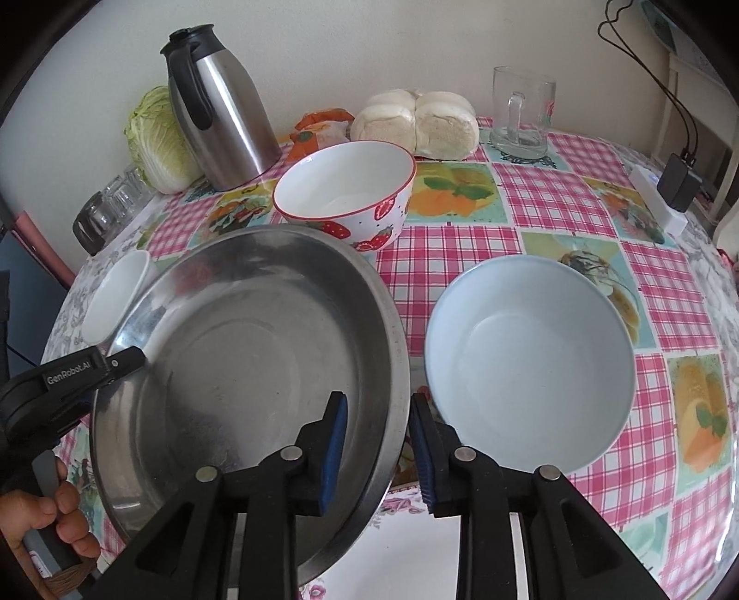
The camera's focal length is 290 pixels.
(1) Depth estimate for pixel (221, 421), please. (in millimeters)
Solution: 150
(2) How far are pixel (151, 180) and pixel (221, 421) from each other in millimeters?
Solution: 472
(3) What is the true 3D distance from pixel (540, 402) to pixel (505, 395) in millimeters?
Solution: 21
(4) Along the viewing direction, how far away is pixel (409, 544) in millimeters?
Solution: 118
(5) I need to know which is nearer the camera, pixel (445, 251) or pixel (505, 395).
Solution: pixel (505, 395)
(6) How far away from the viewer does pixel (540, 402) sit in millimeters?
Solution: 129
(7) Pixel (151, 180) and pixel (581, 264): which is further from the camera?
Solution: pixel (151, 180)
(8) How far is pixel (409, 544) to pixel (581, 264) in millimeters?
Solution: 245
